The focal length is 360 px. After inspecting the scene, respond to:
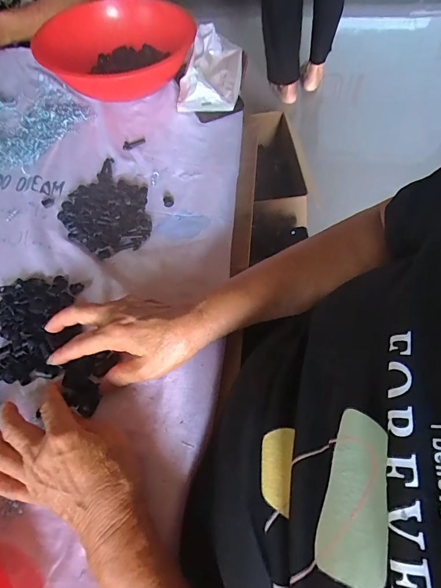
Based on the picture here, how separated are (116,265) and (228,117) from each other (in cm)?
29.0

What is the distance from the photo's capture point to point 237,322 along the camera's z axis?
13.34 inches

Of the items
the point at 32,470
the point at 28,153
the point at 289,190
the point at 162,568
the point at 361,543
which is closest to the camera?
the point at 361,543

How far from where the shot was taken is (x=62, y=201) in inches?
19.15

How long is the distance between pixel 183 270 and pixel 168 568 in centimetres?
27.5

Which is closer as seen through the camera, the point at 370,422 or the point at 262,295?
the point at 370,422

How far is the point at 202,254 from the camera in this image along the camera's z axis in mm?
423

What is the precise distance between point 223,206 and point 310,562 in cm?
37.3

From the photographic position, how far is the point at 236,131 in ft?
1.71

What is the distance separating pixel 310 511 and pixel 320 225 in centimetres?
211.1

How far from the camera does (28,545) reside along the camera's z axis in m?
0.30

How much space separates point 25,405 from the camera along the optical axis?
36.5 centimetres

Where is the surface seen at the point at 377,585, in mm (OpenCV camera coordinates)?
(69, 128, 156)

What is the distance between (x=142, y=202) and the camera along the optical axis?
473 millimetres

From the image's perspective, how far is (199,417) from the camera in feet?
1.14

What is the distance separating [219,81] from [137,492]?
0.56 m

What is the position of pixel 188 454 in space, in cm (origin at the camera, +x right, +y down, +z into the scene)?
(-2.9, 14.9, 33.2)

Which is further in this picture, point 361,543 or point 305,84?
point 305,84

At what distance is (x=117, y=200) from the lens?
47.1 cm

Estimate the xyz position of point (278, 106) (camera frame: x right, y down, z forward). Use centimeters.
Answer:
(21.4, -69.5, 132.6)

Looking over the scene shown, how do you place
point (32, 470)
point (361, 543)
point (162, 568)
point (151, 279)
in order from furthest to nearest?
point (151, 279)
point (32, 470)
point (162, 568)
point (361, 543)

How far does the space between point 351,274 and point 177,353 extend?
0.18m

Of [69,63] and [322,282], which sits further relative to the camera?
[69,63]
